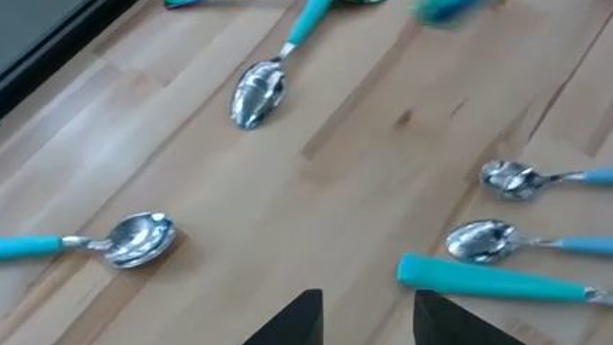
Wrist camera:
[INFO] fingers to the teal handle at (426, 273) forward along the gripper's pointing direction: 16.1 cm
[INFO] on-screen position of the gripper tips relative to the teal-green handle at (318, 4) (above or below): below
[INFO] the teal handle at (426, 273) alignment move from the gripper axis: right: 5.0 cm, then down: 6.7 cm
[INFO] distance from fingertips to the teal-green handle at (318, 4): 34.7 cm
